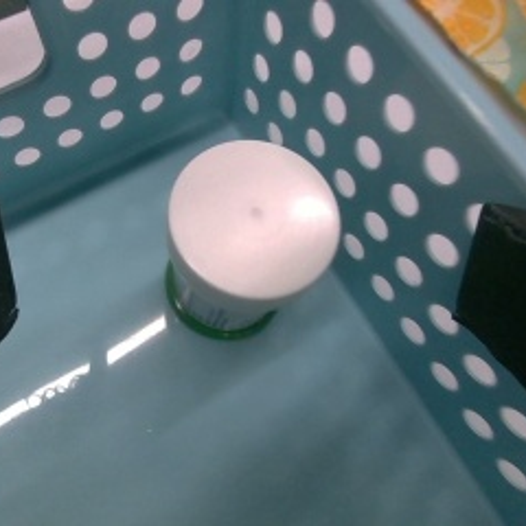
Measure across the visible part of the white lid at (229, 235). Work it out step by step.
Real size ~ 3.9 cm
Endpoints: (169, 235), (338, 235)
Size in pixels = 338 - 169 = 169 px
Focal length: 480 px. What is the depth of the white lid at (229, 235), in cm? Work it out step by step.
Distance = focal length * real size / size in pixels = 480 * 3.9 / 169 = 11.1 cm
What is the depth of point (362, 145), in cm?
12.1
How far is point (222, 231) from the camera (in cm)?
10.8
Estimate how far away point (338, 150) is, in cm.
13.1
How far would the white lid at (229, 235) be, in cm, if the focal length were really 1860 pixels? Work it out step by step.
Distance = focal length * real size / size in pixels = 1860 * 3.9 / 169 = 42.9 cm
